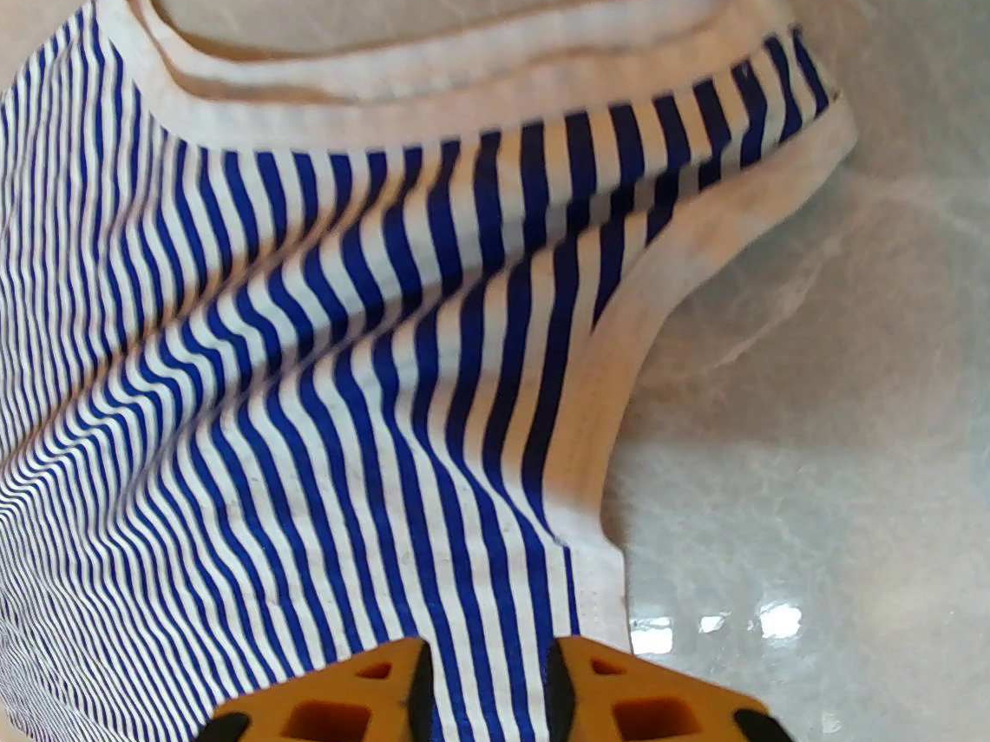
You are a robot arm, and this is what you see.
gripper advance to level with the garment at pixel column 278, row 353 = 3 in.
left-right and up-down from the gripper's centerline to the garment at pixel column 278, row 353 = 2 in to the left / 1 in up.
